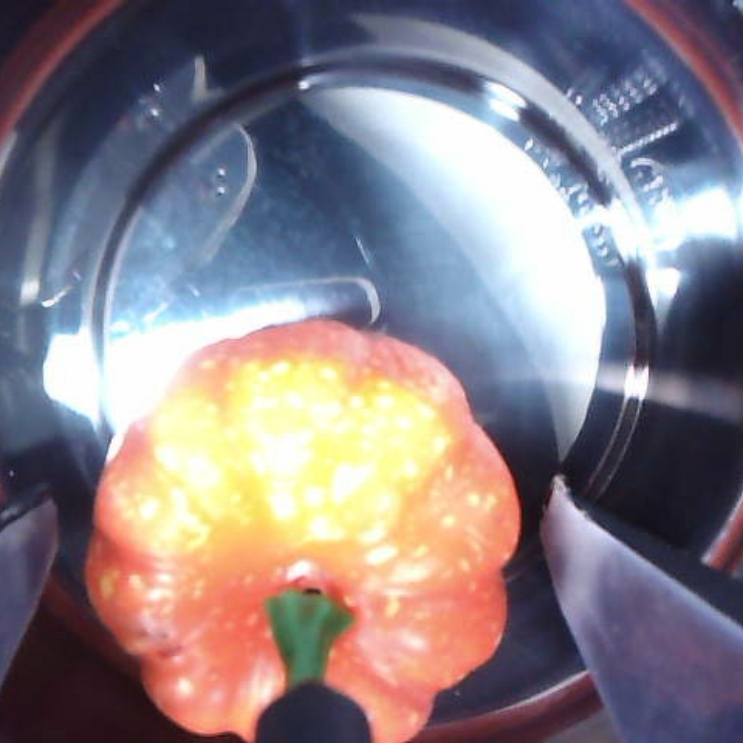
**Question:** Is the pumpkin less than 2 centimeters from where the fingers end?
**Answer:** no

